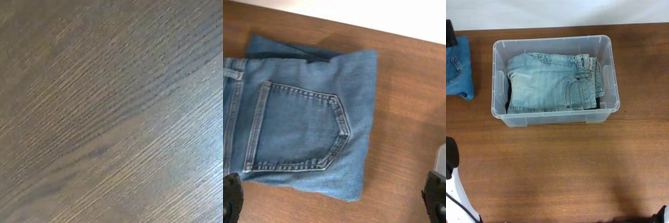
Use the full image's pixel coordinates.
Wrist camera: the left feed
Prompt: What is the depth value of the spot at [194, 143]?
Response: The distance from the camera to the spot at [194, 143] comes out to 32.2 cm.

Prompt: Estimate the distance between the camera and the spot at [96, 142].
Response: The range from the camera to the spot at [96, 142] is 31.2 cm.

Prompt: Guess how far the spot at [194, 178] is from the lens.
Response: Looking through the camera, the spot at [194, 178] is about 32.7 cm away.

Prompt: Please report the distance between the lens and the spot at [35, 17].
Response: The estimated depth of the spot at [35, 17] from the camera is 28.9 cm.

